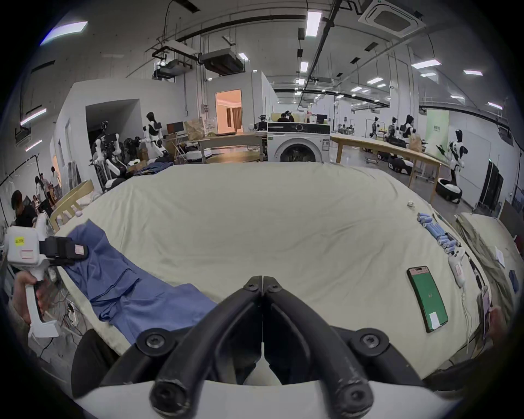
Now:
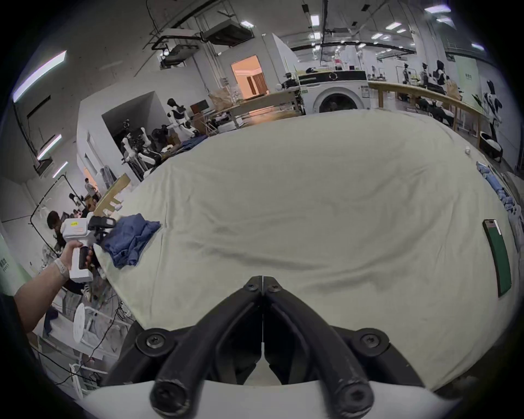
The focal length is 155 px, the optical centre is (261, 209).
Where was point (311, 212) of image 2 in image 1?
[239, 258]
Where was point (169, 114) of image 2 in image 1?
[144, 128]
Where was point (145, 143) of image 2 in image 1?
[115, 150]
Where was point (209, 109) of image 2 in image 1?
[183, 132]
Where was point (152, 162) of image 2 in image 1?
[117, 173]
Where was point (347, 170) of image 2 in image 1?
[279, 225]
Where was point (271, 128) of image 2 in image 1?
[230, 171]
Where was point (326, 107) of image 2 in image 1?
[288, 155]
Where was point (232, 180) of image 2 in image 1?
[184, 218]
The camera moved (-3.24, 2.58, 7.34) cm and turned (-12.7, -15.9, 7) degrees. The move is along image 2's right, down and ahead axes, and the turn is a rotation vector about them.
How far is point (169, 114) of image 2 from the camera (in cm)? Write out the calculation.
Same point in image 1: (144, 128)
Lens distortion: too large to triangulate
Depth by eye ≈ 277.4 cm
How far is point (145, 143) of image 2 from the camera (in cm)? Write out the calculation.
Same point in image 1: (115, 150)
Lens distortion: too large to triangulate
Depth by eye ≈ 236.8 cm
